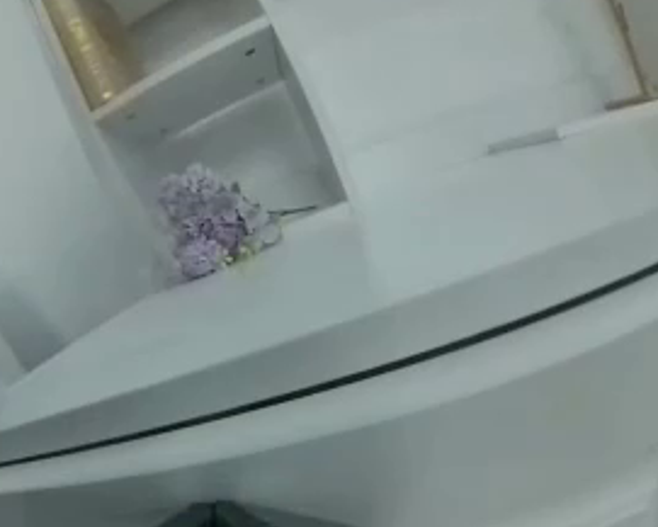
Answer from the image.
Question: What's the camera's distance to pixel (59, 13) in metres?
Answer: It's about 0.381 metres away.

Question: How far do you reckon pixel (180, 195) is from pixel (59, 13) in metres?
Answer: About 0.340 metres, straight-line.

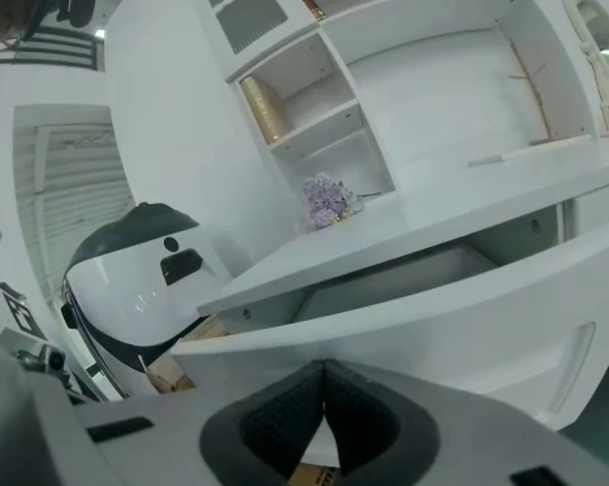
Question: What's the camera's distance to pixel (249, 90) in metres?
Answer: It's about 0.487 metres away.

Question: How far do you reckon pixel (299, 134) is from pixel (367, 89) in metres?
Answer: About 0.361 metres, straight-line.

